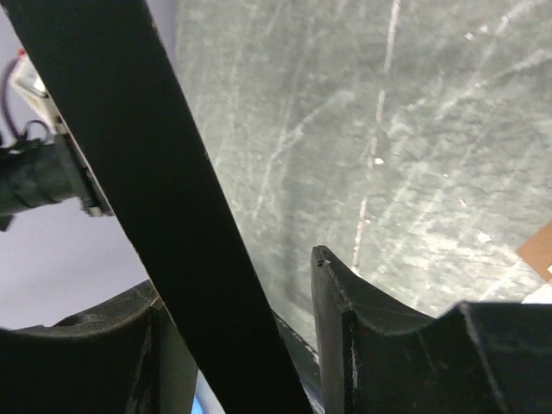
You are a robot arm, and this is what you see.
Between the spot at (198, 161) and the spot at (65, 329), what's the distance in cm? 3.6 centimeters
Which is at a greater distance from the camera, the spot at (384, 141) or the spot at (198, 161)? The spot at (384, 141)
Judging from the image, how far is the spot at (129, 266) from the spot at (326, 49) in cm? 65.0 centimeters
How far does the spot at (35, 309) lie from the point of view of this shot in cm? 73.6 centimeters
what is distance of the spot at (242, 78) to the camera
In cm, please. 52.0 centimeters
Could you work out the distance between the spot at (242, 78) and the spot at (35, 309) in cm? 61.2 centimeters
